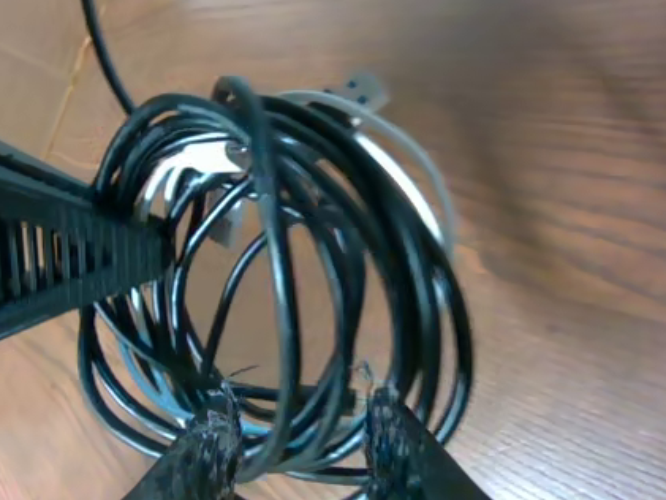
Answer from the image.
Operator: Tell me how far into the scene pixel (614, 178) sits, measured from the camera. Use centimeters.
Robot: That's 26.0 cm.
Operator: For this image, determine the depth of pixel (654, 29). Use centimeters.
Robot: It's 26.7 cm away.
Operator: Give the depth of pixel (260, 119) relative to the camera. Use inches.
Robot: Roughly 4.6 in.
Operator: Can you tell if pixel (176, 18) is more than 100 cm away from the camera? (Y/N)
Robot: N
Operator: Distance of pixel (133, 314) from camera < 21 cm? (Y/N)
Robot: Y
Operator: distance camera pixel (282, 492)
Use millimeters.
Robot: Roughly 336 mm from the viewpoint.
